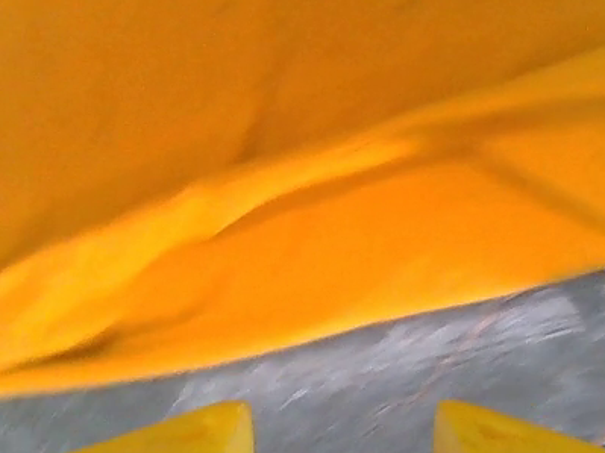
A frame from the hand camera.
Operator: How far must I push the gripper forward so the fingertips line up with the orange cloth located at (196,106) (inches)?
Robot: Roughly 4.9 inches.
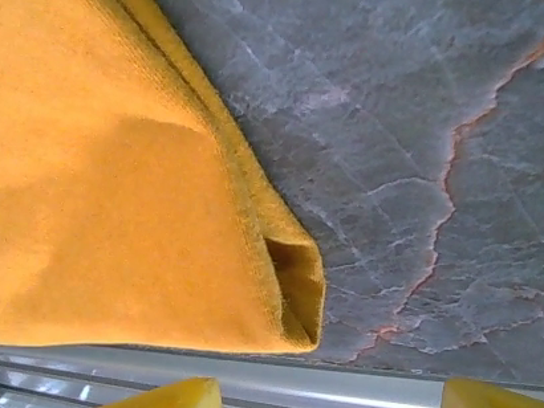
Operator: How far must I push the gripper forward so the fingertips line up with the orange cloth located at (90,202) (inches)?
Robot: Roughly 1.8 inches.
